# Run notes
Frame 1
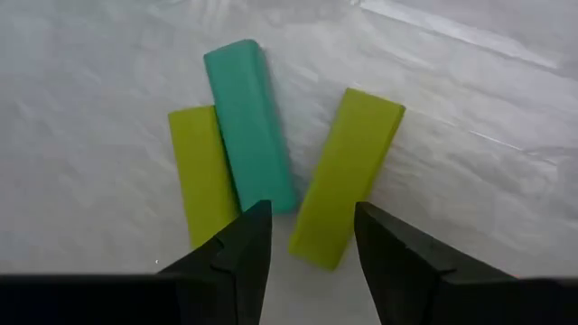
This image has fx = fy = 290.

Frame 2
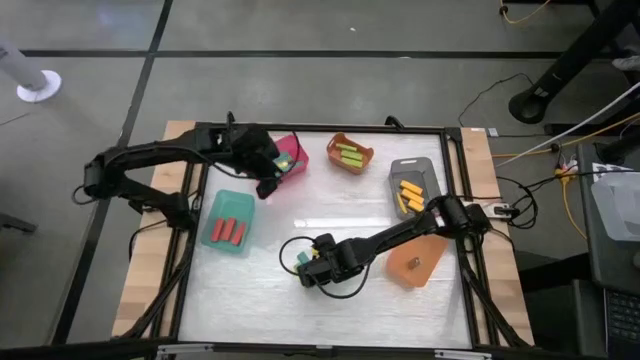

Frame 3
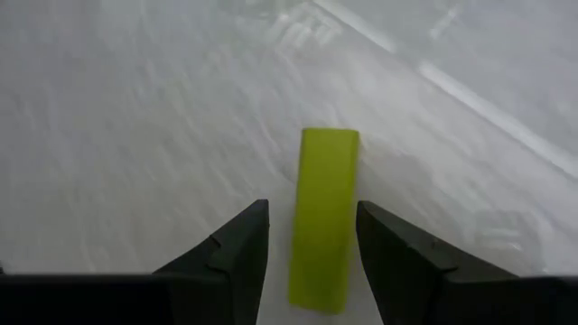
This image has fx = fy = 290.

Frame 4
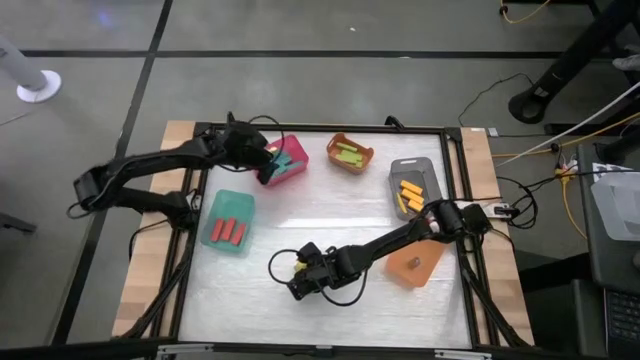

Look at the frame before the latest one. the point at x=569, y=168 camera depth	112 millimeters
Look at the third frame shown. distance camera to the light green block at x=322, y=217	125 millimeters
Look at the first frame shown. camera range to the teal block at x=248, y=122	132 millimeters
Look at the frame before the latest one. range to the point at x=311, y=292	124 millimeters
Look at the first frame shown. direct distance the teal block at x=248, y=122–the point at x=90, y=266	159 millimeters
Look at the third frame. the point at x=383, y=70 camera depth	138 millimeters
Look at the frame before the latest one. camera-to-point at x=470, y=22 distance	127 millimeters
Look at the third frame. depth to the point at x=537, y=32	119 millimeters
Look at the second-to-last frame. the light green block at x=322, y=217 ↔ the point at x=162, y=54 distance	146 millimeters
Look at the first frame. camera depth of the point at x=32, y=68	185 millimeters
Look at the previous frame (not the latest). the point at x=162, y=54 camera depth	186 millimeters
